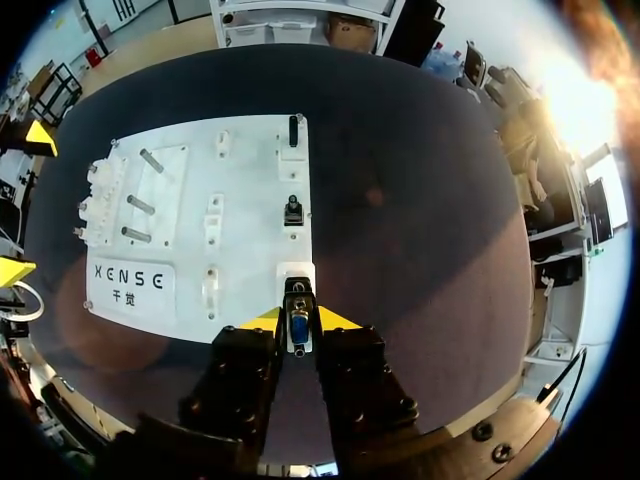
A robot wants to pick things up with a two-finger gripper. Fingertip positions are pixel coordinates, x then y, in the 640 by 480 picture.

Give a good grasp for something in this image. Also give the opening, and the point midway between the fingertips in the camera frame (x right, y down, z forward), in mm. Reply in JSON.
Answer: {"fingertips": [[159, 184], [166, 145]], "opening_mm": 50, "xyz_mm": [-157, -76, 182]}

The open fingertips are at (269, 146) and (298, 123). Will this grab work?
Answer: Yes

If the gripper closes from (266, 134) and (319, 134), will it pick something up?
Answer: Yes

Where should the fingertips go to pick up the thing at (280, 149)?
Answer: [[272, 139], [310, 134]]

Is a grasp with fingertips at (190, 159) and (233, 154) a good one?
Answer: No

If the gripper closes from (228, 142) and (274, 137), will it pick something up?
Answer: No

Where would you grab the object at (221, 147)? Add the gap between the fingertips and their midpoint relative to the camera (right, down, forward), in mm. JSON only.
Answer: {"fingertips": [[209, 144], [239, 143]], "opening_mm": 36, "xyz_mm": [-94, -101, 209]}

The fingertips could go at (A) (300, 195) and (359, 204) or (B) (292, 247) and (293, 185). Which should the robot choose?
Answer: B

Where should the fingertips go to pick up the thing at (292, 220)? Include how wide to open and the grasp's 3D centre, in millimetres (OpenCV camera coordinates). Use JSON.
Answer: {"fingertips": [[272, 213], [314, 216]], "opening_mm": 38, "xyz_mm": [-14, -18, 196]}

